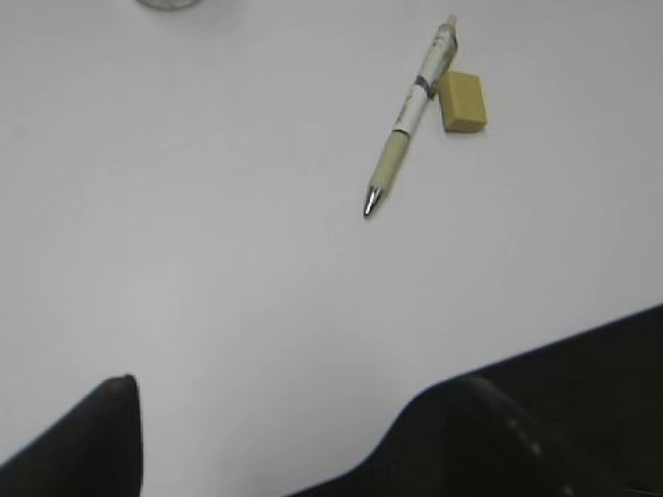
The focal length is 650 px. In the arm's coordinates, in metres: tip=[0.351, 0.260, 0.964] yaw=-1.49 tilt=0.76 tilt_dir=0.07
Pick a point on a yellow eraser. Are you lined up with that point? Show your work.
Yellow eraser: pixel (460, 94)
Going straight down, the gripper lands at: (277, 490)
Gap right in the picture ~ 0.100 m
Gap up in the picture ~ 0.210 m
Picture right, in the arm's axes = (cos(yaw), sin(yaw)) = (cos(-1.49), sin(-1.49)) = (0.081, -0.997)
Picture up, in the arm's axes = (-sin(yaw), cos(yaw)) = (0.997, 0.081)
Move = gap right * picture right + gap up * picture up = 0.100 * (0.081, -0.997) + 0.210 * (0.997, 0.081) = (0.217, -0.083) m
New position = tip + move = (0.351, 0.260) + (0.217, -0.083) = (0.568, 0.177) m
Distance to move = sqrt(0.217**2 + (-0.083)**2) = 0.232 m
Lined up (within 0.02 m)? 0.232 >= 0.02, so no
